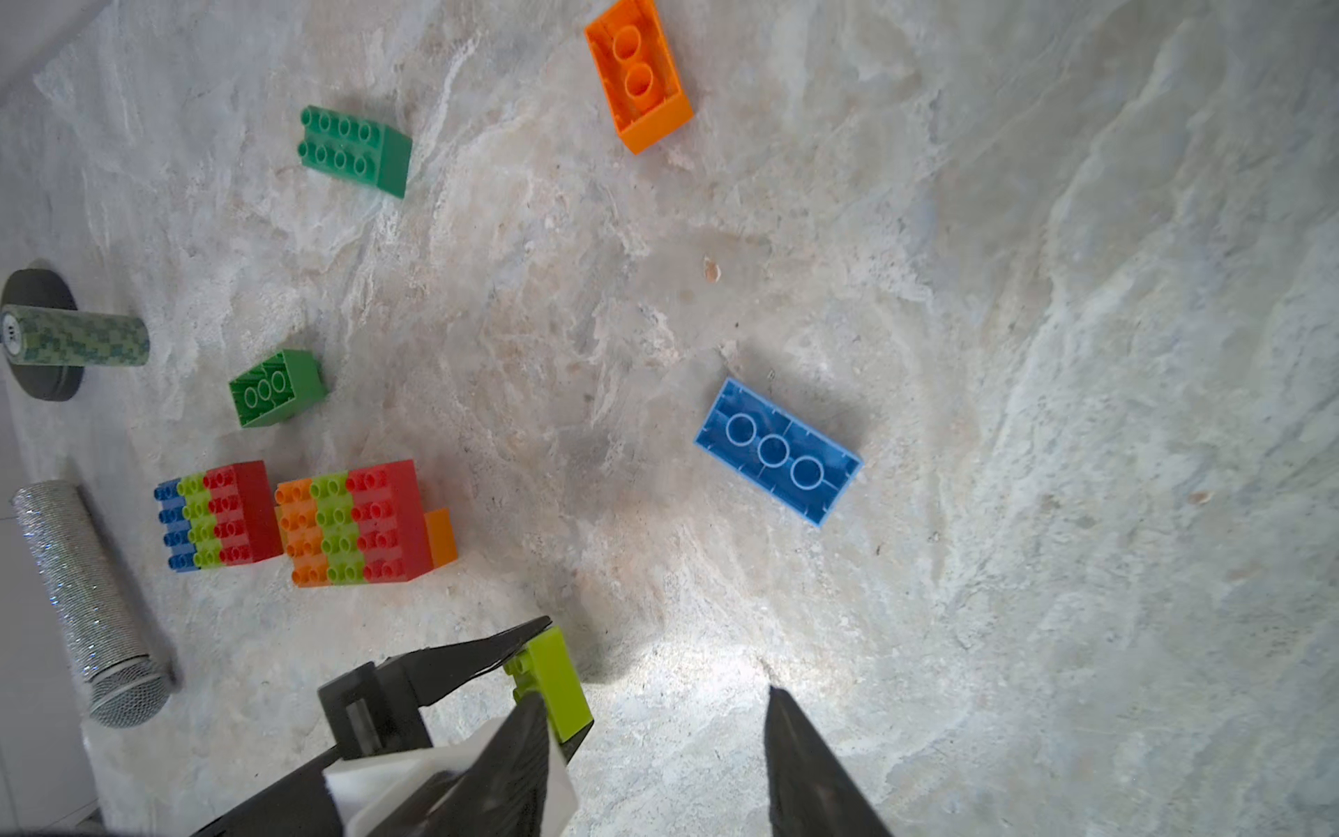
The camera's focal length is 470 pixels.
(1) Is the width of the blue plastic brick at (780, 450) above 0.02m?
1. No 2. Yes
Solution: 2
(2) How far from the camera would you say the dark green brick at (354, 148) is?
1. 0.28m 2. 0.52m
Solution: 1
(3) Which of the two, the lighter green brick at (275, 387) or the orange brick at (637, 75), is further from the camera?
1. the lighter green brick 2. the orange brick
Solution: 1
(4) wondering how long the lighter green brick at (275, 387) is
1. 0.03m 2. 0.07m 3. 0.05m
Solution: 2
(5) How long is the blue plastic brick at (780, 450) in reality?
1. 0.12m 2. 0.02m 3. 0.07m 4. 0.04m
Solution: 3
